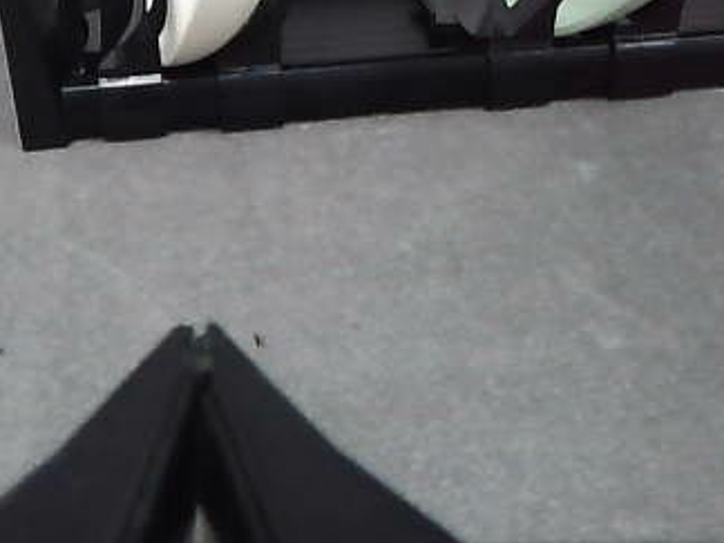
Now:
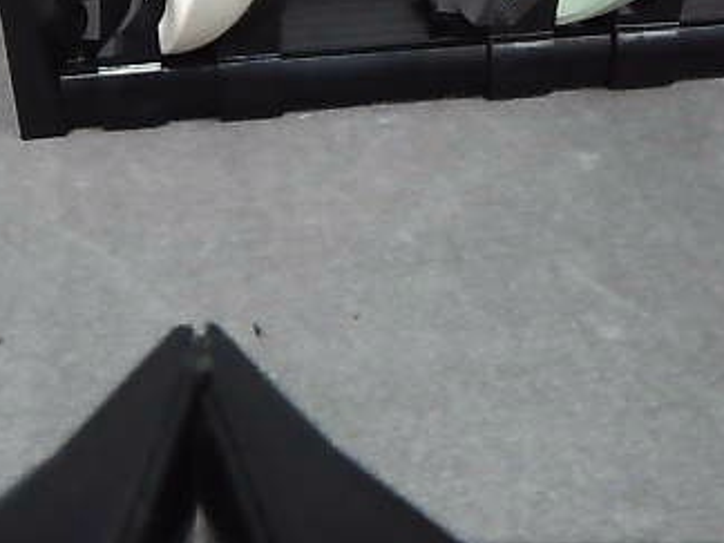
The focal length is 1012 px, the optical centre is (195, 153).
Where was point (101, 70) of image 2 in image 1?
[102, 82]
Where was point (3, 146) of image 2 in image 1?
[4, 157]
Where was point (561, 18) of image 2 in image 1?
[560, 29]
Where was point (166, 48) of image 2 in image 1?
[167, 60]
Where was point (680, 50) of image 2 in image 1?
[679, 60]
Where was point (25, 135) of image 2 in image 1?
[27, 146]
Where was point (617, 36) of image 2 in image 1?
[616, 47]
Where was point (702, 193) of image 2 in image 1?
[701, 202]
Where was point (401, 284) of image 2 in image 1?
[401, 294]
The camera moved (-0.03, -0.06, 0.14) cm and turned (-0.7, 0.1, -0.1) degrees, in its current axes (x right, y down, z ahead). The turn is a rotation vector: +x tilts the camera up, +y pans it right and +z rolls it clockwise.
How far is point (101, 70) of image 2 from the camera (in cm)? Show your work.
Match in image 1: (102, 82)
Lens distortion: small
Corrected for the turn = (102, 82) rotated by (0.7, -0.1, 0.1) degrees = (100, 69)
Parallax in x = 100 - 101 = -1 px, too small to triangulate
Depth by eye ~ 35.1 cm
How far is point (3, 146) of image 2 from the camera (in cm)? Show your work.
Match in image 1: (4, 157)
Lens distortion: small
Corrected for the turn = (4, 157) rotated by (0.7, -0.1, 0.1) degrees = (2, 144)
Parallax in y = 144 - 146 = -2 px, too small to triangulate
Depth by eye ~ 35.6 cm
